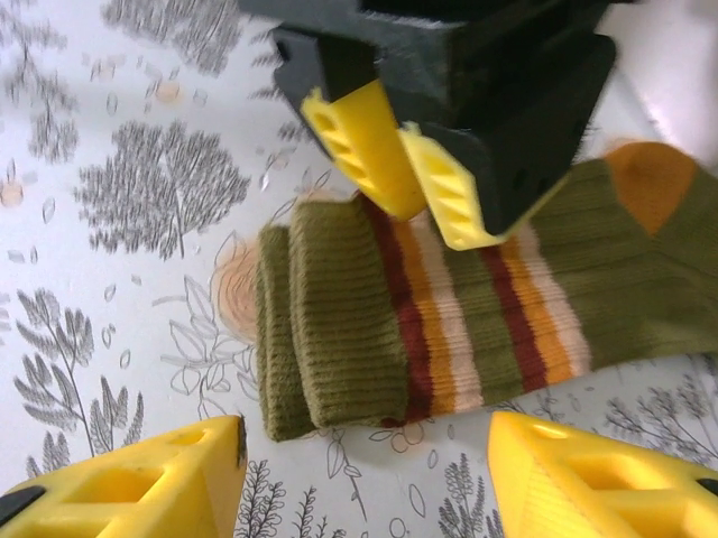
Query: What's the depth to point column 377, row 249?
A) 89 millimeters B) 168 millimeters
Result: B
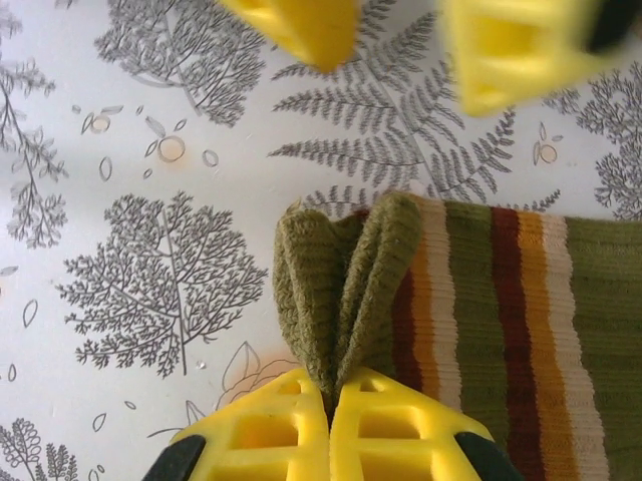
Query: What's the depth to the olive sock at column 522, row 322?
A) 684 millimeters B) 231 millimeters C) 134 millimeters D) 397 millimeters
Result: C
